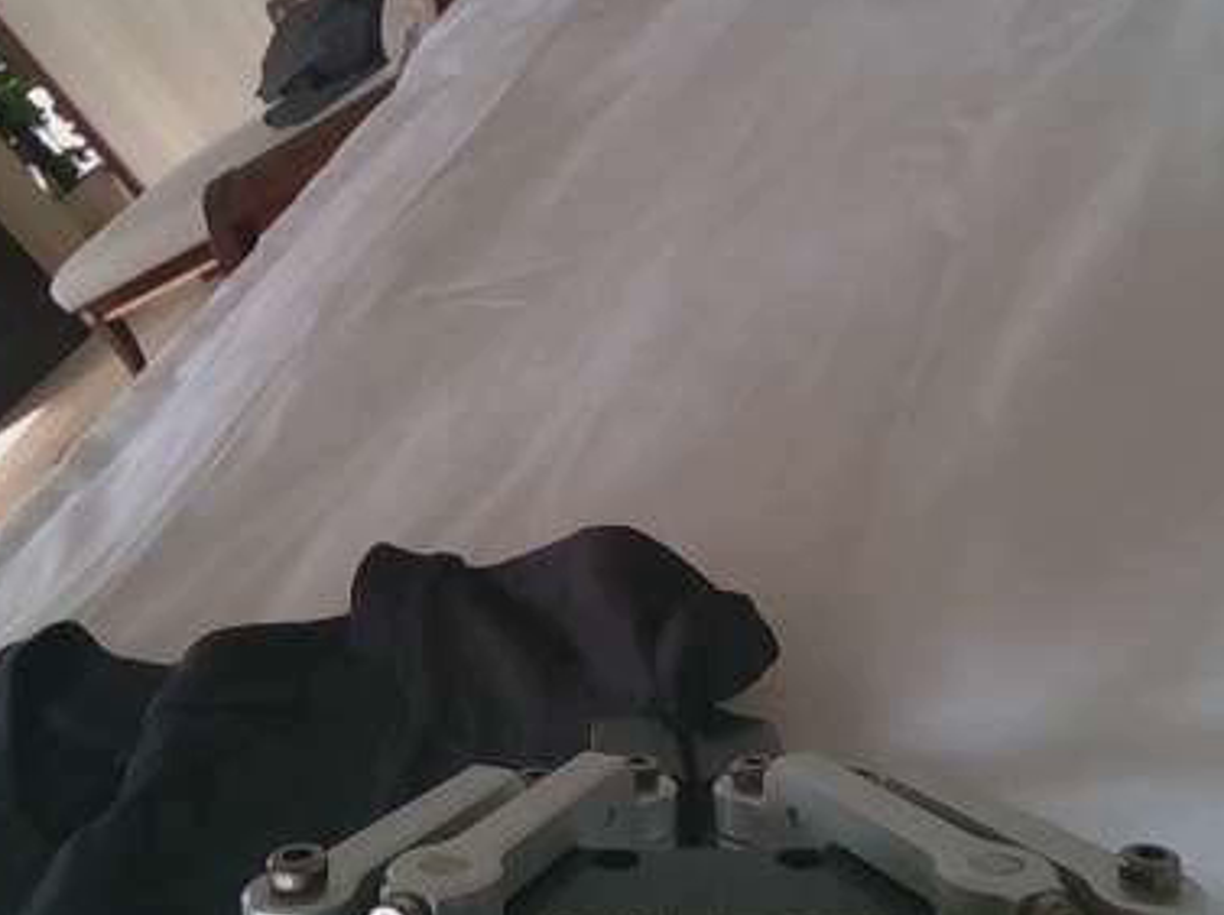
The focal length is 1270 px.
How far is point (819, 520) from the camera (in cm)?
27.6
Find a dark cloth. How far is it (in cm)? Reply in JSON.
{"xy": [323, 50], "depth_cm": 308.5}
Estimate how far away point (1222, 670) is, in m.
0.197
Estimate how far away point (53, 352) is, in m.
4.866
